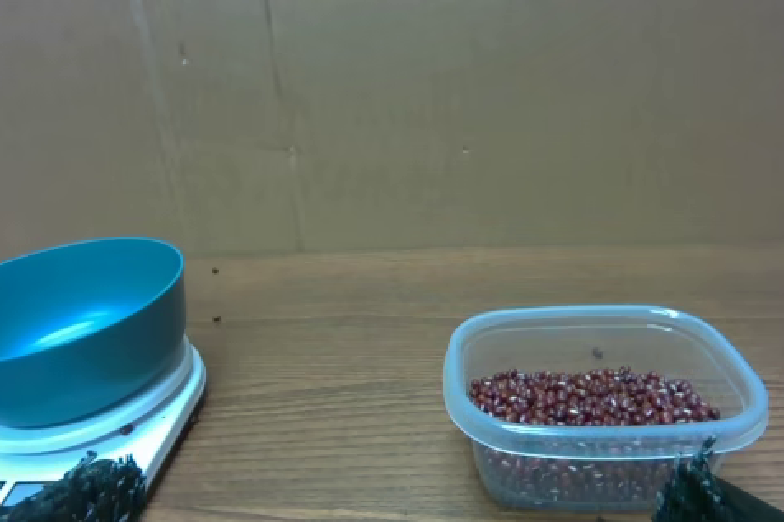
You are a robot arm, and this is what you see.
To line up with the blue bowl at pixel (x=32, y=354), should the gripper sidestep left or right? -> left
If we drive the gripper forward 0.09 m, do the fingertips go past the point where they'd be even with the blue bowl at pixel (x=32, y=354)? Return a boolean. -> false
